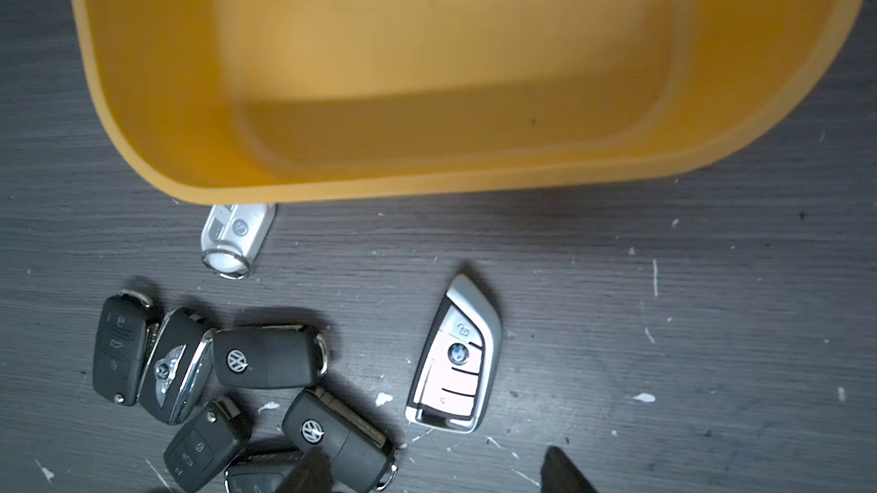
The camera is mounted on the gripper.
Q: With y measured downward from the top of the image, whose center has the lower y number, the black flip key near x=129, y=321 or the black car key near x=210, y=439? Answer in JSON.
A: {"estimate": "the black flip key"}
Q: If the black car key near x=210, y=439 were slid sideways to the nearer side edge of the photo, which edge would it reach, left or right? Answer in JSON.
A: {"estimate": "left"}
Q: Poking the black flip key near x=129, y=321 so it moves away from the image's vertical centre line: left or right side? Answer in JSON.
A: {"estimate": "right"}
